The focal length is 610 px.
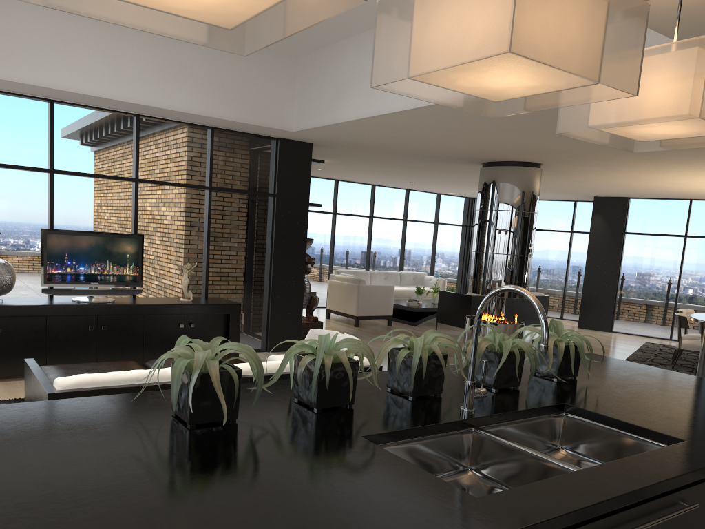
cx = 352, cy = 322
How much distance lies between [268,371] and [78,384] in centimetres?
105

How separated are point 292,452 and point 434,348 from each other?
727 mm

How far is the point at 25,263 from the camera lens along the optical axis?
247 inches

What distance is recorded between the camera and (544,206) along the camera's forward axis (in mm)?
14266

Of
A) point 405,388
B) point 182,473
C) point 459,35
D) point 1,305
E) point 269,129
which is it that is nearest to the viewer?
point 182,473

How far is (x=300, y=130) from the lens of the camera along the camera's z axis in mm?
6946

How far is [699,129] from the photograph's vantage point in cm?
224

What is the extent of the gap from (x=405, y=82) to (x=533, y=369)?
3.57 feet

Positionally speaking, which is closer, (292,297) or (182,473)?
(182,473)

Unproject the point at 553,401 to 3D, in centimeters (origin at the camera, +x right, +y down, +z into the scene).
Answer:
(71, 28, 215)

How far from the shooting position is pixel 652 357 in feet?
31.6

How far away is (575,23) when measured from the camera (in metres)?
1.52

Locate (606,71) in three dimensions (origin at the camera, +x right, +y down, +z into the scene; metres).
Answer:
(0.68, -0.67, 1.62)

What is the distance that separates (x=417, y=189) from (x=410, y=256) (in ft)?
5.10

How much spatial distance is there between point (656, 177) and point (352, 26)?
210 inches

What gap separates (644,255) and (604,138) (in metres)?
10.7

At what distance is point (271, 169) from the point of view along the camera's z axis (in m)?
7.70

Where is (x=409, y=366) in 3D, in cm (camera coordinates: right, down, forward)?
(19, 15, 203)

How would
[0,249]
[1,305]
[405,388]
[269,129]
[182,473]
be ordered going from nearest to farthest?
1. [182,473]
2. [405,388]
3. [1,305]
4. [0,249]
5. [269,129]

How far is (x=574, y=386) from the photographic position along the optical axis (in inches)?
95.0

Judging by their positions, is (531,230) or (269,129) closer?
(269,129)

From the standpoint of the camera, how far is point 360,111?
5.99 metres
